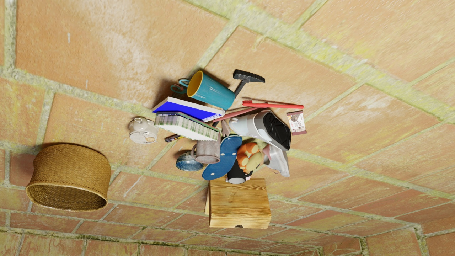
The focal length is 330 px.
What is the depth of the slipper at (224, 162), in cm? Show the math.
Edge pixels: (238, 135), (210, 180)
Real size across the view ≈ 21.2 cm
Size in pixels = √((238 - 210)² + (180 - 135)²) = 53 px
Depth = focal length × real size / size in pixels = 330 × 21.2 / 53 = 132.0 cm
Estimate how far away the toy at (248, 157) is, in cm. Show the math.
Edge pixels: (243, 144), (254, 169)
Real size across the view ≈ 10.8 cm
Size in pixels = √((254 - 243)² + (169 - 144)²) = 27 px
Depth = focal length × real size / size in pixels = 330 × 10.8 / 27 = 132.0 cm
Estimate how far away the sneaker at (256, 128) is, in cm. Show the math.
Edge pixels: (229, 119), (291, 140)
Real size across the view ≈ 22.7 cm
Size in pixels = √((291 - 229)² + (140 - 119)²) = 65 px
Depth = focal length × real size / size in pixels = 330 × 22.7 / 65 = 115.2 cm
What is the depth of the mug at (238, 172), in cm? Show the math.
Edge pixels: (237, 160), (226, 180)
Real size across the view ≈ 9.8 cm
Size in pixels = √((237 - 226)² + (180 - 160)²) = 23 px
Depth = focal length × real size / size in pixels = 330 × 9.8 / 23 = 140.6 cm
